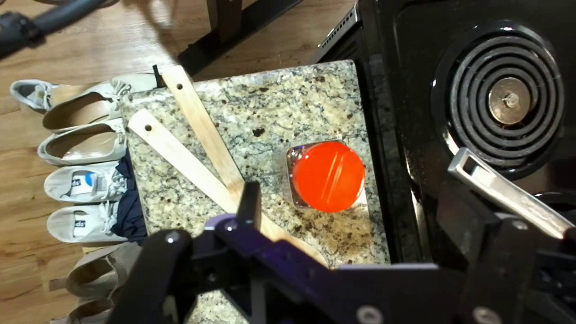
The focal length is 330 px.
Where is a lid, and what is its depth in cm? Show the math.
Pixel: (328, 177)
Endpoints: (308, 204), (351, 149)
Size in the image = √((351 − 308)² + (204 − 149)²) = 70 px
Actual size ≈ 5.5 cm
Distance from the camera = focal length × actual size / size in the image = 330 × 5.5 / 70 = 25.9 cm
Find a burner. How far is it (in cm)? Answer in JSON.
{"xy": [510, 100], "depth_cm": 37.3}
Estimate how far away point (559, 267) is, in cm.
11.2
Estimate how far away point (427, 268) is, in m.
0.098
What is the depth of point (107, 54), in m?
1.171
